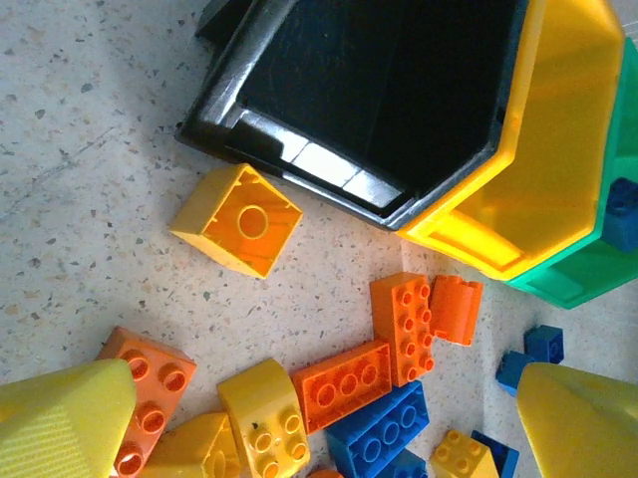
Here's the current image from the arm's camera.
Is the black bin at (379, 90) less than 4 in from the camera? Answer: no
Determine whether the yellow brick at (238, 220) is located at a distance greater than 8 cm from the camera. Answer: yes
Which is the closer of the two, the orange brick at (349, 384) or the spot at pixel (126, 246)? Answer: spot at pixel (126, 246)
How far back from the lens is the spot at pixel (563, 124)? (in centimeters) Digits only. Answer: 27.7
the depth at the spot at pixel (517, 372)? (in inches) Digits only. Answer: 13.0
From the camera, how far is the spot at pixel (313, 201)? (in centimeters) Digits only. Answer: 21.1
